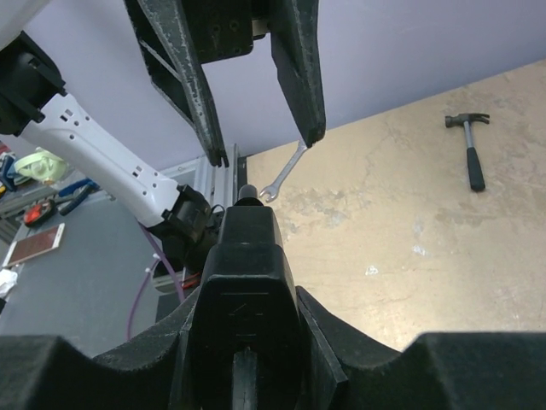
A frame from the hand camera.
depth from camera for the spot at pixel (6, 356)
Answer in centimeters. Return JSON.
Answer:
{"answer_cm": 3.1}
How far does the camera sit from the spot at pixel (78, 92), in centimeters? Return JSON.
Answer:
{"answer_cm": 71.1}
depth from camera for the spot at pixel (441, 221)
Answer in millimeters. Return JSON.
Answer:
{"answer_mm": 534}
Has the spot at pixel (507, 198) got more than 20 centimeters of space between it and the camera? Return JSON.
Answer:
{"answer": true}
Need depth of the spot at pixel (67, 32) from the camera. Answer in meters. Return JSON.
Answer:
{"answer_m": 0.628}
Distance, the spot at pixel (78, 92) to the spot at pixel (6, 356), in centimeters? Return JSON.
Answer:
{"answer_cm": 80.3}
